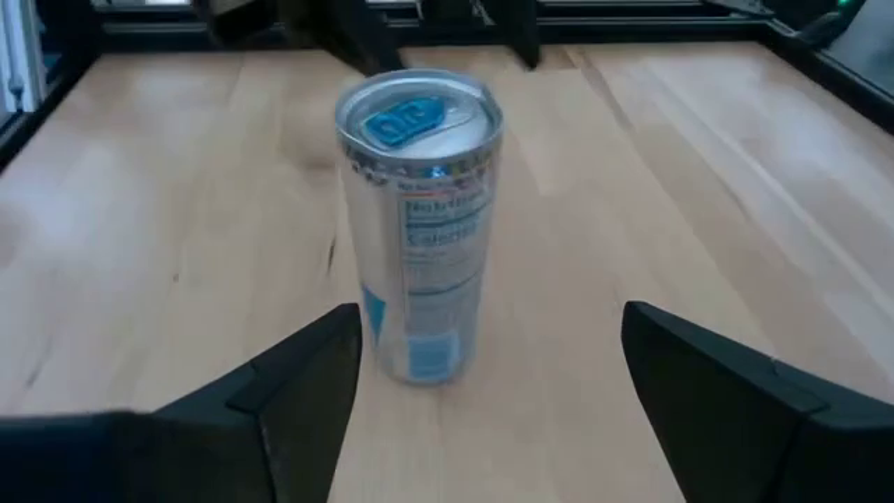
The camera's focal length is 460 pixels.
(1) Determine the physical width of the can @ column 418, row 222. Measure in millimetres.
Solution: Roughly 50 mm.
